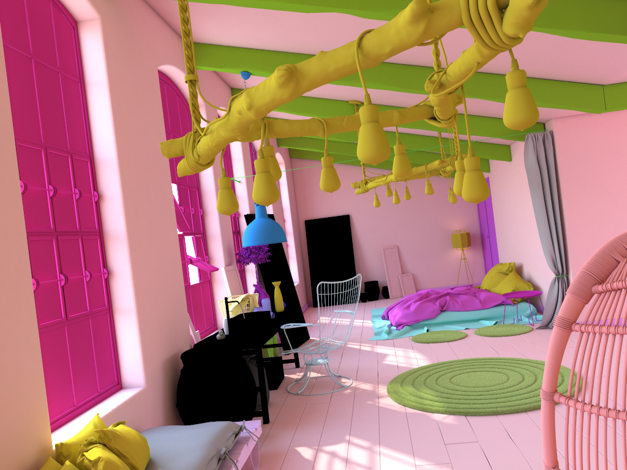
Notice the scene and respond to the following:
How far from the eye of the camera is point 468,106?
7410mm

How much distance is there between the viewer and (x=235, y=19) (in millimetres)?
5315

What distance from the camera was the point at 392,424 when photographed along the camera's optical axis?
186 inches

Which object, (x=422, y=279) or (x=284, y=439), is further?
(x=422, y=279)

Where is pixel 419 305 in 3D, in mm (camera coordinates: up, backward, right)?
(-1078, -9170, 1794)

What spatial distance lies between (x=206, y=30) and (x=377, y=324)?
19.8 ft

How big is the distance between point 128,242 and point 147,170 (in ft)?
2.65

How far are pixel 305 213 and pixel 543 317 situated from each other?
7.29m

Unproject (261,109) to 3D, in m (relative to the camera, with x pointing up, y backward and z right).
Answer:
(0.45, -1.87, -0.18)

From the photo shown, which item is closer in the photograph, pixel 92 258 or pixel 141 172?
pixel 92 258

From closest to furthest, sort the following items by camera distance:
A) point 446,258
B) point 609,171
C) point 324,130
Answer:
point 324,130
point 609,171
point 446,258

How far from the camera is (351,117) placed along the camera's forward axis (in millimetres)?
2673

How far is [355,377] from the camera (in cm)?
643

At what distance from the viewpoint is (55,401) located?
11.2 feet

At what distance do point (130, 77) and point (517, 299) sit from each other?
265 inches

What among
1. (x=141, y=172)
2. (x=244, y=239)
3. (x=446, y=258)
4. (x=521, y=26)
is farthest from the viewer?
(x=446, y=258)

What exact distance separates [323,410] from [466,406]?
1.39 metres

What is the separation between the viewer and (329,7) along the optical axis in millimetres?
4045

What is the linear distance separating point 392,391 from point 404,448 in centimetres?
138

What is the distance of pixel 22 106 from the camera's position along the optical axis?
344cm

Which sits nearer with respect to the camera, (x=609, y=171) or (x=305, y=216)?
(x=609, y=171)

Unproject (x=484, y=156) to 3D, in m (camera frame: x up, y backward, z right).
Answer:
(1.53, -9.82, 3.08)

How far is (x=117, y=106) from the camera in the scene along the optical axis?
429 cm
